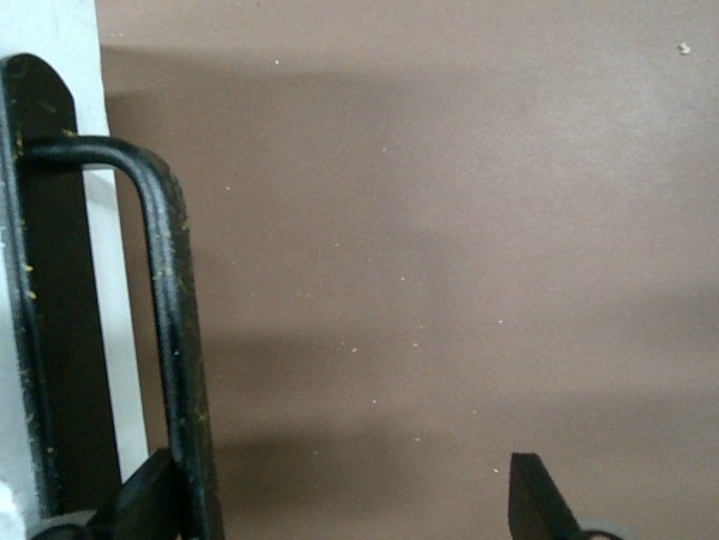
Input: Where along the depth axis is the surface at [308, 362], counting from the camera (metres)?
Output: approx. 0.295 meters
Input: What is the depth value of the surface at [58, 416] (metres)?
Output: approx. 0.152 meters
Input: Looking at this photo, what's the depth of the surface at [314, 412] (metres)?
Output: approx. 0.296 meters
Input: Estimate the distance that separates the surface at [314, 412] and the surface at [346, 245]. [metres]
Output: approx. 0.092 meters
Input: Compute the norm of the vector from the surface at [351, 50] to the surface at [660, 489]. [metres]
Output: approx. 0.285 meters
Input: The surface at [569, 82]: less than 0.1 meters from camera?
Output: nope
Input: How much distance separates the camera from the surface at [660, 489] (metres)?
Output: approx. 0.283 meters
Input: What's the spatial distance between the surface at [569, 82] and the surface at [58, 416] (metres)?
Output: approx. 0.265 meters
